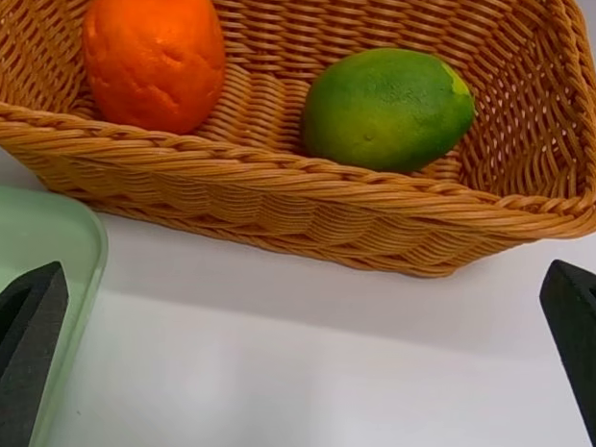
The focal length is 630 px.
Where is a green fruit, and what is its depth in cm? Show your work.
Pixel: (390, 101)
Edge pixels: (308, 96), (470, 123)
Apparent size = sqrt((470 - 308)^2 + (123 - 96)^2) = 164 px
Physical size ≈ 8.1 cm
Distance = focal length * physical size / apparent size = 630 * 8.1 / 164 = 31.1 cm
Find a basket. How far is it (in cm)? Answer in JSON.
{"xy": [224, 183], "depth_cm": 24.8}
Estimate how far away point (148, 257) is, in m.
0.329
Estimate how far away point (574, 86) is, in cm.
29.3
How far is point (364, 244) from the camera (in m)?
0.309
